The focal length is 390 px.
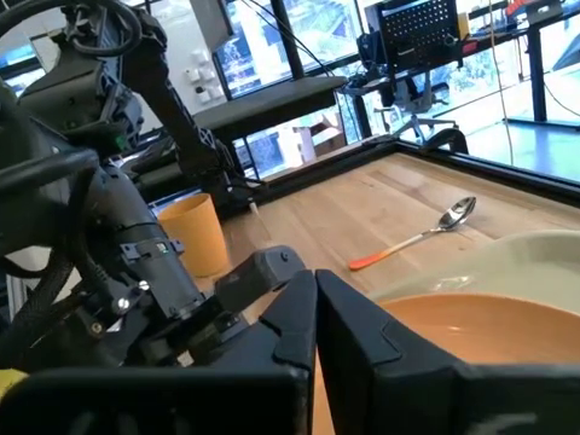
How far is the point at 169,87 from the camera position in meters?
0.52

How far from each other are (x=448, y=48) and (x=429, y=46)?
0.12 m

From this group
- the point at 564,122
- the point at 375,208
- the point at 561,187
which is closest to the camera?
the point at 561,187

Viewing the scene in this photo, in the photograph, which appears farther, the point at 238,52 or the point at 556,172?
the point at 238,52

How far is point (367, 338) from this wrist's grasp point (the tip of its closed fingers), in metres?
0.04

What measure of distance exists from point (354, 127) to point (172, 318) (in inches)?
101.99

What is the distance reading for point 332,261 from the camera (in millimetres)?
487

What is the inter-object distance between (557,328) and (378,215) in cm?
31.6

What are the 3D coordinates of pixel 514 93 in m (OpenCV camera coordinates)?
(1.974, -1.092, 3.457)

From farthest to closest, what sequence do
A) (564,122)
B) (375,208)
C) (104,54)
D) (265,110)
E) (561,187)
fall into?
(564,122)
(265,110)
(375,208)
(561,187)
(104,54)

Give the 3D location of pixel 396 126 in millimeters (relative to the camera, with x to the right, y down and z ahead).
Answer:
(963, -822, 3538)

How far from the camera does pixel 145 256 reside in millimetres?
239

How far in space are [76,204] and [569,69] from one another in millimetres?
4653

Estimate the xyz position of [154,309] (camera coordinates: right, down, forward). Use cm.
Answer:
(-7.9, 5.4, 22.5)

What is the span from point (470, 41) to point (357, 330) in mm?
2757

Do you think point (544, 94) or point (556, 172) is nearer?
point (556, 172)

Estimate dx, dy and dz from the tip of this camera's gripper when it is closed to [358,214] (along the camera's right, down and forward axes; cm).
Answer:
(9.4, -2.3, 48.2)

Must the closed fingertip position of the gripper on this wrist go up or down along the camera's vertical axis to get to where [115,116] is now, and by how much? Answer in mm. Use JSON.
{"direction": "up", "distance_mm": 88}

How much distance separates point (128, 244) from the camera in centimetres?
23.4

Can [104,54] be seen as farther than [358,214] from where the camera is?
No

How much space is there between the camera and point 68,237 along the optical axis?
0.639 ft

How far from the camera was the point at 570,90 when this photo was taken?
3.51m

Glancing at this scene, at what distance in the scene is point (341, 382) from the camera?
3.03 inches

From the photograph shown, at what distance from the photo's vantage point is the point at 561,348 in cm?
25.6

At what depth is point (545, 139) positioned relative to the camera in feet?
9.06

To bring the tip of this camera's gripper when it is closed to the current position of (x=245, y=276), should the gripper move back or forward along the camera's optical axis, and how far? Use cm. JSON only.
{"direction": "forward", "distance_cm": 9.9}

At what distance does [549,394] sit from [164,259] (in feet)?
0.78
